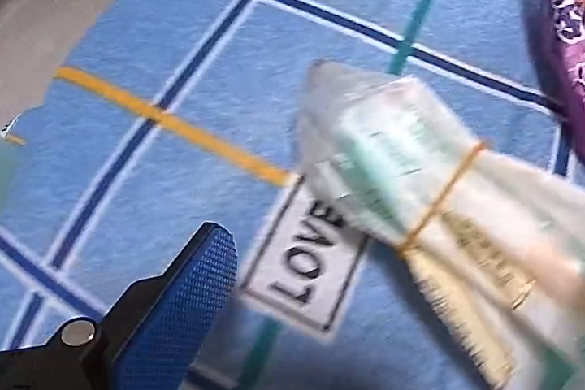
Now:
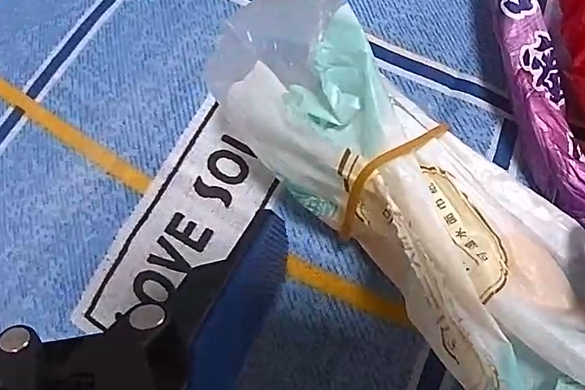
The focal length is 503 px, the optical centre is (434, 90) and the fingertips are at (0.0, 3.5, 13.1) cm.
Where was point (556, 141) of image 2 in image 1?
out of view
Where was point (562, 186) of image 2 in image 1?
out of view
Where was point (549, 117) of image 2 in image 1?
out of view
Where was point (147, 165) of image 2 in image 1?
[284, 162]
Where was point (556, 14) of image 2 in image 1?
out of view
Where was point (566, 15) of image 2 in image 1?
out of view
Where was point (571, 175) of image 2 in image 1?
out of view
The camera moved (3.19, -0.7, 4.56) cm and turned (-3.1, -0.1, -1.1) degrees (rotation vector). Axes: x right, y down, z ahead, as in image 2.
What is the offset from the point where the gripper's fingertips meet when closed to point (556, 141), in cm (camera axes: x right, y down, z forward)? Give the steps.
In image 1: out of view, so can't triangulate
Estimated depth ≈ 14.4 cm
Right of the camera = (x - centre x) * depth / focal length = (556 - 434) * 14.4 / 503 = 3.5 cm
Down from the camera = (y - centre y) * depth / focal length = (141 - 90) * 14.4 / 503 = 1.5 cm
From the fingertips = (right, down, depth) - fingertips = (3.5, 1.5, 14.4) - (0.0, 3.5, 13.1) = (3.5, -2.0, 1.3) cm
Between the fingers? no
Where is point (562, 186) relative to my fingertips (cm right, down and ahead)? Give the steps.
In image 1: out of view, so can't triangulate
Estimated depth ≈ 14.0 cm
Right of the camera ≈ 3.7 cm
Down from the camera ≈ 2.8 cm
From the fingertips = (right, down, depth) - fingertips = (3.7, 2.8, 14.0) - (0.0, 3.5, 13.1) = (3.7, -0.7, 0.9) cm
Between the fingers? maybe
